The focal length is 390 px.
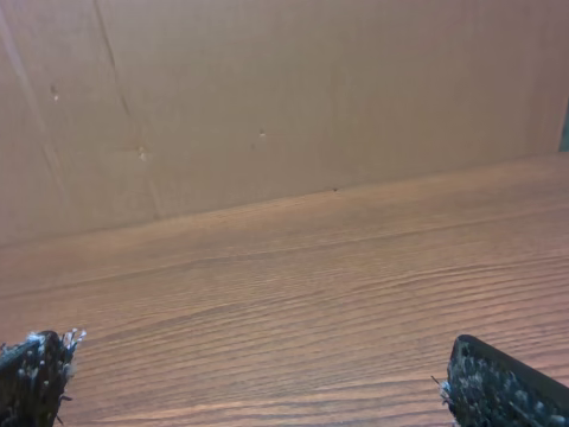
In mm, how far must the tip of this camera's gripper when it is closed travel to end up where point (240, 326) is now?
295

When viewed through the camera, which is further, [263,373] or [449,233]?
[449,233]

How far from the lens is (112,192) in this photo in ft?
2.021

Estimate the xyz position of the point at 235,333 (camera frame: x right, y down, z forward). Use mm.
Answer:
(-48, 116, 369)

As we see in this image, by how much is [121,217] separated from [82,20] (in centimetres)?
30.0

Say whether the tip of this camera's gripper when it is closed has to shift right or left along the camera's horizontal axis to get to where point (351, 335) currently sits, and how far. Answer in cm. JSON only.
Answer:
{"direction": "right", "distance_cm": 6.5}

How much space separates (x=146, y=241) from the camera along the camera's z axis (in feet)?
1.878

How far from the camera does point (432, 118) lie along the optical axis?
60.9 centimetres

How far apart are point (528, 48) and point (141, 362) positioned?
0.659 meters

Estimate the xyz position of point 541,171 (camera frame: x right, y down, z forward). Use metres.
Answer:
(0.384, -0.063, 0.593)

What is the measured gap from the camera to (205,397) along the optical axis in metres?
0.307

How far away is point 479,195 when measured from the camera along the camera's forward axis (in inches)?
21.86

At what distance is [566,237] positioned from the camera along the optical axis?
1.424ft

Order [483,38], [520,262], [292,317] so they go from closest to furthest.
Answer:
[292,317]
[520,262]
[483,38]

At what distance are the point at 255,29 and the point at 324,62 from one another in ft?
0.358

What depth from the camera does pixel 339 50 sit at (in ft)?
1.826

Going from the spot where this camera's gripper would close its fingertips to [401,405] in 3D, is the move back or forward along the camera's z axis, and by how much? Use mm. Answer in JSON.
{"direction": "forward", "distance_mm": 186}

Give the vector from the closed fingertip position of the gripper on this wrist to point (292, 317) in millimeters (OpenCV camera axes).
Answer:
(13, 68, 285)

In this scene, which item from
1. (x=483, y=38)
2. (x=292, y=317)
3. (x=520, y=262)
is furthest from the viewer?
(x=483, y=38)

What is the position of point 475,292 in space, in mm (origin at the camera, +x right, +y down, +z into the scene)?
(182, 75, 375)

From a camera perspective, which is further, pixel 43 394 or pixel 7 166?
pixel 7 166

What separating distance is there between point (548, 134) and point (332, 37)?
0.386 metres

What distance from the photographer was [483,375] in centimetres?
8.4

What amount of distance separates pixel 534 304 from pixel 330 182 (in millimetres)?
349

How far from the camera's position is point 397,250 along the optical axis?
1.501 ft

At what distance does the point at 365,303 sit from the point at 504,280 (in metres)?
0.137

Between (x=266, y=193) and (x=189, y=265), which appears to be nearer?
(x=189, y=265)
